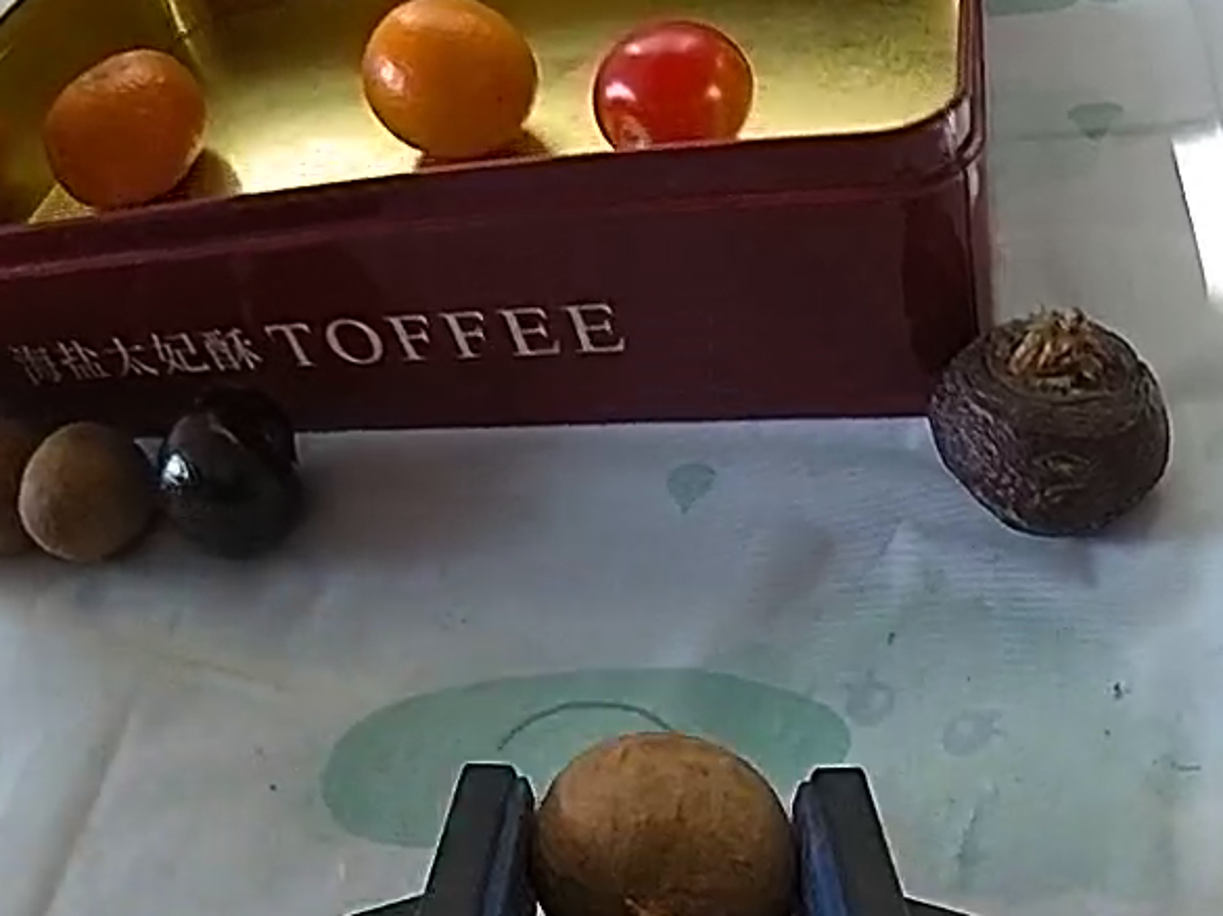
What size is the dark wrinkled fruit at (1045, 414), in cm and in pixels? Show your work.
Actual size ≈ 3.2 cm
Opposite edges: (974, 343), (1135, 505)
Size in the image = √((1135 − 974)² + (505 − 343)²) = 228 px
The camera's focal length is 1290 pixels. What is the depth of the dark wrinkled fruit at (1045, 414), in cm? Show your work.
Distance from the camera = focal length × actual size ÷ size in the image = 1290 × 3.2 ÷ 228 = 18.1 cm
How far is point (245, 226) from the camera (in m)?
0.19
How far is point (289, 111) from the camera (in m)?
0.31
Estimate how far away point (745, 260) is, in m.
0.18
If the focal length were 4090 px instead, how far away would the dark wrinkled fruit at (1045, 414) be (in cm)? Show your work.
Distance from the camera = focal length × actual size ÷ size in the image = 4090 × 3.2 ÷ 228 = 57.4 cm
